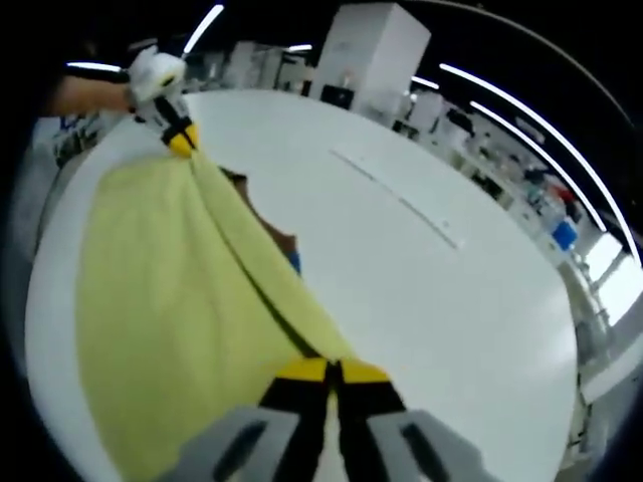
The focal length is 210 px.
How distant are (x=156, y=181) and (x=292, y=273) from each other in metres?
0.230

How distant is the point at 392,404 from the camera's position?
0.064m

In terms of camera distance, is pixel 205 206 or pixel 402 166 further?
pixel 402 166

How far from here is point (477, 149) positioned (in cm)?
362.2

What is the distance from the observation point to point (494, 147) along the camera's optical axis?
12.522ft

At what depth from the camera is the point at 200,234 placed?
0.514ft

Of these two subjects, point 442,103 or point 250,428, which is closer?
point 250,428

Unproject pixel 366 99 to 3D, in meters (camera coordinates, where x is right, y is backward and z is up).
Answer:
(0.459, -2.072, 2.027)

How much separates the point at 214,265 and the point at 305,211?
11.3cm

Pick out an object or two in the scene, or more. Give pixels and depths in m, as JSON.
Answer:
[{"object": "garment", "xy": [162, 291], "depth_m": 0.116}, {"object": "brown sheet", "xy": [283, 242], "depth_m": 0.175}]

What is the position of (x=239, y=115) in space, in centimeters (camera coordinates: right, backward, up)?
(-26.2, -46.7, 42.0)

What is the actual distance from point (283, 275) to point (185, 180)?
0.190m

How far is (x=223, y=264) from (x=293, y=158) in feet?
0.779

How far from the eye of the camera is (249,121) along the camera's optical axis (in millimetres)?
434

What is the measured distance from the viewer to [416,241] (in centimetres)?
24.0

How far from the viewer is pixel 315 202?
0.774 ft

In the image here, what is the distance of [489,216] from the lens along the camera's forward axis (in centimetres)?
44.8
